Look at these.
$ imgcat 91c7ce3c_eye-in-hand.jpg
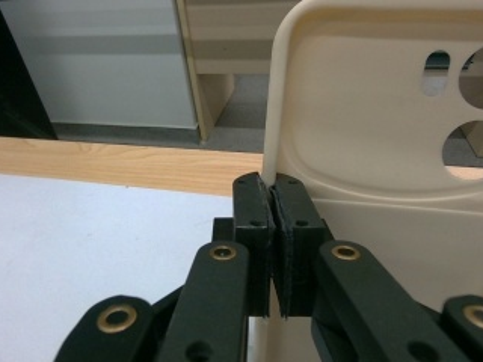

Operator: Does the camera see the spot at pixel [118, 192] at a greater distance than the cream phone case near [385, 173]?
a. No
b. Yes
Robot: b. Yes
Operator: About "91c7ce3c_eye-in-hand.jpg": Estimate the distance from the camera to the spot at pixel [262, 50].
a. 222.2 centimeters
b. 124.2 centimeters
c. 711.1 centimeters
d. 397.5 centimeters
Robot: b. 124.2 centimeters
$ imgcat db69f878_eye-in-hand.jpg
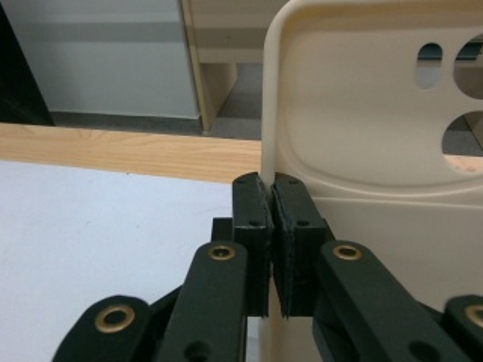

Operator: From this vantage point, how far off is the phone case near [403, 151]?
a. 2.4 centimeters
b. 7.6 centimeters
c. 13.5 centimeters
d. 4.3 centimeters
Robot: c. 13.5 centimeters
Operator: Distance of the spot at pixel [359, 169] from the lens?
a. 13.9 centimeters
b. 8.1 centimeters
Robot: a. 13.9 centimeters
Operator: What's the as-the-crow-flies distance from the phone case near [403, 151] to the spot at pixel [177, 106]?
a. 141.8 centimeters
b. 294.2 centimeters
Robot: a. 141.8 centimeters
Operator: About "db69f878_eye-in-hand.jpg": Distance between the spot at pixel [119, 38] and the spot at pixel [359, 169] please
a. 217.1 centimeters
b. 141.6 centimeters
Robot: b. 141.6 centimeters
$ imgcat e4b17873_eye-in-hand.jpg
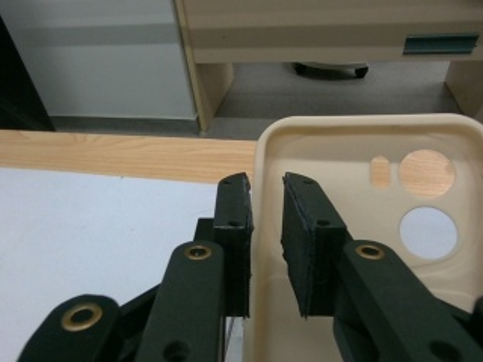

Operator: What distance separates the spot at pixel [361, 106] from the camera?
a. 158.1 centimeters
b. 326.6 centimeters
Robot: a. 158.1 centimeters
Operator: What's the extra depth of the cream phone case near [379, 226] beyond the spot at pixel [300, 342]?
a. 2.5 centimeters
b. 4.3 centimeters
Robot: a. 2.5 centimeters
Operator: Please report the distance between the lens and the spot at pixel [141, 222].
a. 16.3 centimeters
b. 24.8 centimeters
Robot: b. 24.8 centimeters
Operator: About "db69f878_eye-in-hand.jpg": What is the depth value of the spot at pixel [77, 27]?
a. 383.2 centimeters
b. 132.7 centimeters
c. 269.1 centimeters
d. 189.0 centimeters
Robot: b. 132.7 centimeters
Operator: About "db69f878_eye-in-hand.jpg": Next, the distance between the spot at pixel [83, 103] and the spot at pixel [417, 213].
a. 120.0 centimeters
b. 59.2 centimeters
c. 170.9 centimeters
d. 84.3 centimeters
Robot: c. 170.9 centimeters
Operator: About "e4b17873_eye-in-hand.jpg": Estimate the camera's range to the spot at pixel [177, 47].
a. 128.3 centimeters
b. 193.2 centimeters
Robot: a. 128.3 centimeters
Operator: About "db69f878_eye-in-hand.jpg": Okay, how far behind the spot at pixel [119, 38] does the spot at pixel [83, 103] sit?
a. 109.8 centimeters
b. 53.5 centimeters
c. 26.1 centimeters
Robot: c. 26.1 centimeters
